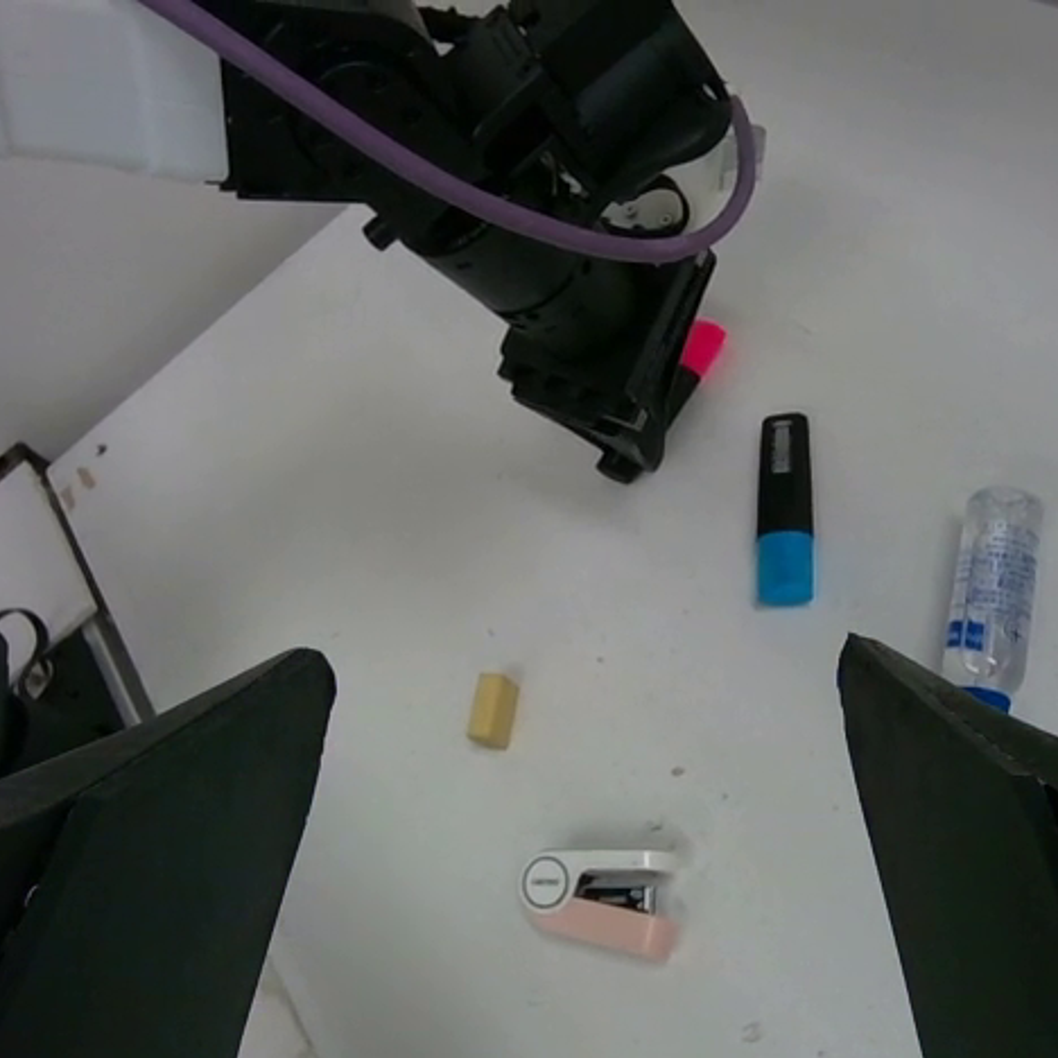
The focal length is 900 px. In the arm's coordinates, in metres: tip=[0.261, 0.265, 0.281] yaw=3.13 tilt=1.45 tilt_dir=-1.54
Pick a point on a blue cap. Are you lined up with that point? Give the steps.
Blue cap: at (783, 552)
Spot straight below the gripper: (813, 928)
Offset right in the picture ≈ 0.009 m (measured in the arm's xy plane; from this camera angle, the point appears left of the landing spot)
Offset up in the picture ≈ 0.160 m
Picture right, in the arm's axes = (cos(yaw), sin(yaw)) = (cos(3.13), sin(3.13)) = (-1.000, 0.012)
Picture up, in the arm's axes = (-sin(yaw), cos(yaw)) = (-0.012, -1.000)
Move = offset right × picture right + offset up × picture up = 0.009 × (-1.000, 0.012) + 0.160 × (-0.012, -1.000) = (-0.011, -0.160) m
New position = tip + move = (0.261, 0.265) + (-0.011, -0.160) = (0.250, 0.105) m
Length of the move = √((-0.011)² + (-0.160)²) = 0.160 m
Lined up (within 0.02 m)? 0.160 ≥ 0.02, so no
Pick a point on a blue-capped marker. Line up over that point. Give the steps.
Blue-capped marker: at (783, 503)
Spot straight below the gripper: (813, 928)
Offset right in the picture ≈ 0.012 m (measured in the arm's xy plane; from this camera angle, the point appears left of the landing spot)
Offset up in the picture ≈ 0.187 m
Picture right, in the arm's axes = (cos(yaw), sin(yaw)) = (cos(3.13), sin(3.13)) = (-1.000, 0.012)
Picture up, in the arm's axes = (-sin(yaw), cos(yaw)) = (-0.012, -1.000)
Move = offset right × picture right + offset up × picture up = 0.012 × (-1.000, 0.012) + 0.187 × (-0.012, -1.000) = (-0.014, -0.187) m
New position = tip + move = (0.261, 0.265) + (-0.014, -0.187) = (0.247, 0.078) m
Length of the move = √((-0.014)² + (-0.187)²) = 0.188 m
Already lined up (within 0.02 m)? 0.188 ≥ 0.02, so no
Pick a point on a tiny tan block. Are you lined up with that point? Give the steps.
Tiny tan block: at (491, 717)
Spot straight below the gripper: (813, 928)
Offset right in the picture ≈ -0.136 m
Offset up in the picture ≈ 0.098 m
Picture right, in the arm's axes = (cos(yaw), sin(yaw)) = (cos(3.13), sin(3.13)) = (-1.000, 0.012)
Picture up, in the arm's axes = (-sin(yaw), cos(yaw)) = (-0.012, -1.000)
Move = offset right × picture right + offset up × picture up = -0.136 × (-1.000, 0.012) + 0.098 × (-0.012, -1.000) = (0.135, -0.100) m
New position = tip + move = (0.261, 0.265) + (0.135, -0.100) = (0.396, 0.165) m
Length of the move = √(0.135² + (-0.100)²) = 0.168 m
Lined up (within 0.02 m)? 0.168 ≥ 0.02, so no
